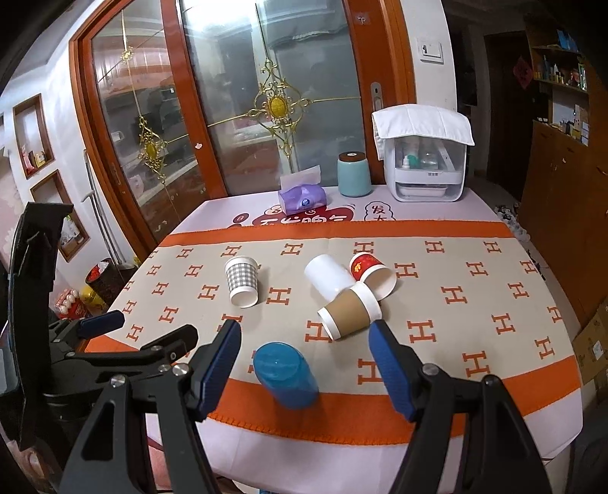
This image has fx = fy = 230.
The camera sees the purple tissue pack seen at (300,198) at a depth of 68.4 cm.
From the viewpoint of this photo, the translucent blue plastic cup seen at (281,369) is 23.5 cm away.
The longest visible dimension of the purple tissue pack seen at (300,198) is 14.2 cm.
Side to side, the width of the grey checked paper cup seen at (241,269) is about 5.8 cm.
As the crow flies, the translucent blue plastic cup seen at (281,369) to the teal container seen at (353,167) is 62.1 cm.
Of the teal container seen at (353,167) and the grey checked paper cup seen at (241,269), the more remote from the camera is the teal container.
